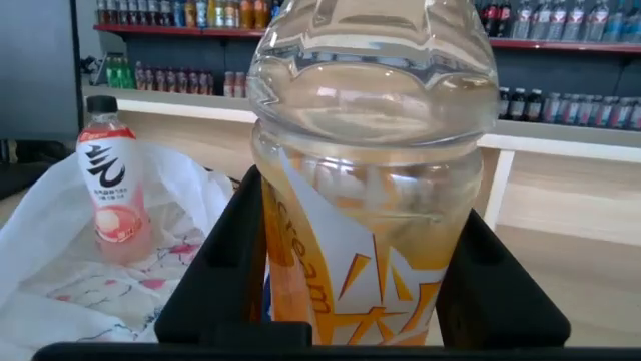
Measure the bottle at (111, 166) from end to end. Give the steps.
True span ~ 20.9 cm
Edge pixels: (95, 96), (133, 261)
Span in pixels = sqrt((133 - 95)**2 + (261 - 96)**2) = 169 px
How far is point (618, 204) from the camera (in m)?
0.499
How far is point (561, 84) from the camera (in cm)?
165.0
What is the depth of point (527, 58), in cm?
164.3
